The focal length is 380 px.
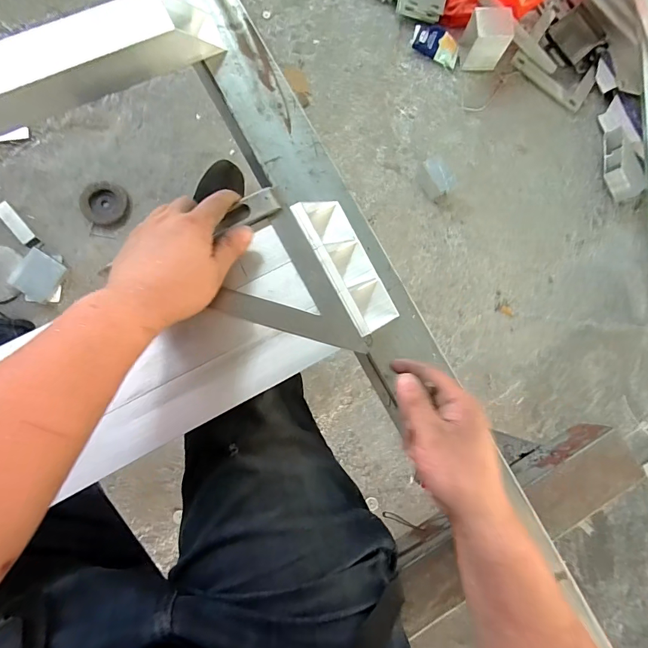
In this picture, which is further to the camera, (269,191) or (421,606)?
(421,606)

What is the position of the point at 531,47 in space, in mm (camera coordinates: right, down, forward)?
(513, -684, 941)

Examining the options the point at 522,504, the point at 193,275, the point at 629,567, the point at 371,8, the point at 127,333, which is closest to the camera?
the point at 127,333

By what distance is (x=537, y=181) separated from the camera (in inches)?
36.51

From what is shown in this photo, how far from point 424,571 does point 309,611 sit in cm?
22.6

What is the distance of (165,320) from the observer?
0.30 meters

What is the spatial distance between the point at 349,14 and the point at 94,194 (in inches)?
29.18

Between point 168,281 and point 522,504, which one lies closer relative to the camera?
point 168,281

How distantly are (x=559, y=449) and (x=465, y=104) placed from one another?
805 mm

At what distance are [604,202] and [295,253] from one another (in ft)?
3.08

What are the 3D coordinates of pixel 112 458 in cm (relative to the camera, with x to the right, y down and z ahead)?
(-19.2, 12.2, 34.5)

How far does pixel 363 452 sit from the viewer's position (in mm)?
856

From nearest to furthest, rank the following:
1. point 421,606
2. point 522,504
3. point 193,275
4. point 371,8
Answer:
1. point 193,275
2. point 522,504
3. point 421,606
4. point 371,8

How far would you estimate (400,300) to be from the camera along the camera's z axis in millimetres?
433

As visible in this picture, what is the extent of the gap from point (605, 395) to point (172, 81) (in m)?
1.25

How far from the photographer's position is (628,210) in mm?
941

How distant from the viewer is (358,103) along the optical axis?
0.90 metres

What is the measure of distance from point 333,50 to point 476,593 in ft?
3.53

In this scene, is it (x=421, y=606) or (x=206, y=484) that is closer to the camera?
(x=206, y=484)

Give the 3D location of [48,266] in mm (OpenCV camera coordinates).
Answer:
(-580, -122, 802)

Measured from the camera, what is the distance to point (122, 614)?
0.35 m

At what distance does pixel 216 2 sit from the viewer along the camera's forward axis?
1.496ft

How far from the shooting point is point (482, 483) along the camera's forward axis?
0.914 feet
